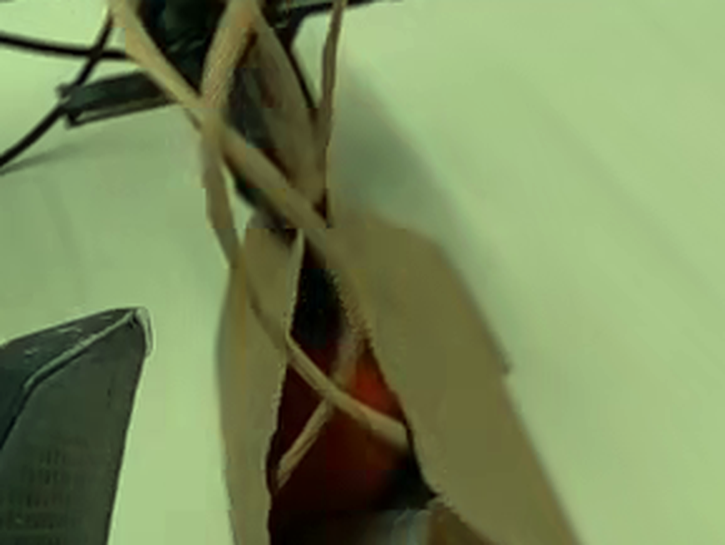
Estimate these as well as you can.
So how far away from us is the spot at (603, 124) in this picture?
17.2 in.
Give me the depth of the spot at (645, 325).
Around 14.6 in.
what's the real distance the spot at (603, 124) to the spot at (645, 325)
It comes to 4.3 in.
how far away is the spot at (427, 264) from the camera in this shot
Its depth is about 15.4 in.
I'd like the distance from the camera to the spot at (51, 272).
16.6 in from the camera.
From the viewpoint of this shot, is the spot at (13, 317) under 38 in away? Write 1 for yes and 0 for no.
1
